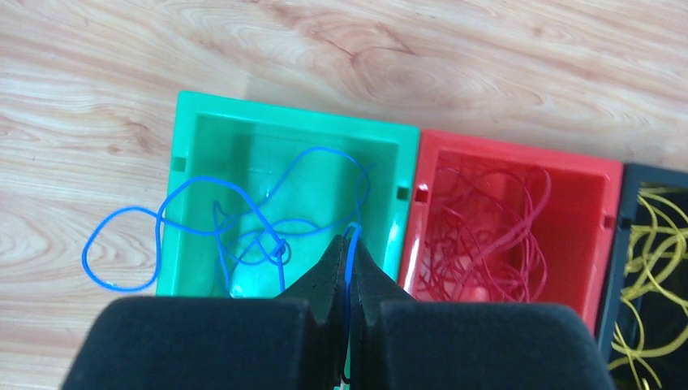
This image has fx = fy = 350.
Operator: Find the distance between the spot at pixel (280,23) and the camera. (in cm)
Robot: 24.4 centimeters
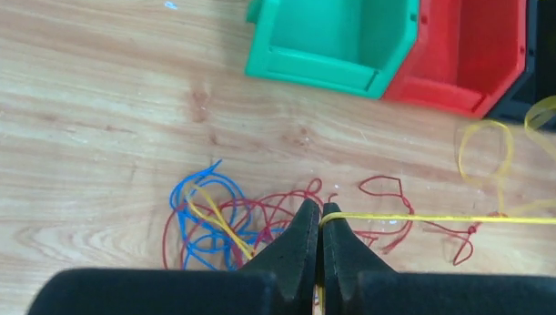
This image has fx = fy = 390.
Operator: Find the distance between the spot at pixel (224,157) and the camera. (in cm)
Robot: 32.9 centimeters
